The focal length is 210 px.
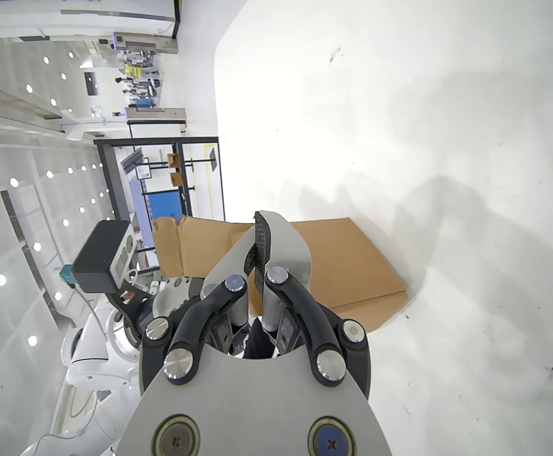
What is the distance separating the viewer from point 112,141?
1.041 m

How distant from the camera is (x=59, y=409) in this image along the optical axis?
144.87 inches

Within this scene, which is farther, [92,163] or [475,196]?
[92,163]

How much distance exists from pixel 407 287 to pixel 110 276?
239 millimetres

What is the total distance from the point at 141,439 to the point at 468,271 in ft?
0.573

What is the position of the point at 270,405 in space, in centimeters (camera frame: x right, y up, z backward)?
(0.3, -4.5, -5.2)

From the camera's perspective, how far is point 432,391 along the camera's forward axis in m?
0.151

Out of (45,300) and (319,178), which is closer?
(319,178)

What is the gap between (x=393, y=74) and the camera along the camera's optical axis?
5.24 inches

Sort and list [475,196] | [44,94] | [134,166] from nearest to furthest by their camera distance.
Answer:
[475,196]
[134,166]
[44,94]

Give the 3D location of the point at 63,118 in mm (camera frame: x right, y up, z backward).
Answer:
(-4228, 2398, -4360)

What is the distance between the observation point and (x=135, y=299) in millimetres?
248

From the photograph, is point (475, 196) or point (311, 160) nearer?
point (475, 196)

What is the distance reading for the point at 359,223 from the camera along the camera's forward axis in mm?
190

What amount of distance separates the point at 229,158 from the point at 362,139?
1.143 feet

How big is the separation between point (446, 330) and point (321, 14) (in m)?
0.281

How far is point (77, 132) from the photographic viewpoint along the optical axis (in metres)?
4.506

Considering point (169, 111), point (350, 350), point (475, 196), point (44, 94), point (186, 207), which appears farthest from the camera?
point (44, 94)

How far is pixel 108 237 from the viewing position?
0.627 feet

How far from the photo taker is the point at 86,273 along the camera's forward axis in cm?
16.5

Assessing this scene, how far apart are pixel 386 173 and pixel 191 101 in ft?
12.606

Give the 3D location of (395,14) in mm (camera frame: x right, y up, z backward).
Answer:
(92, 144, -121)

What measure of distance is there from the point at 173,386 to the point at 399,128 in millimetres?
187
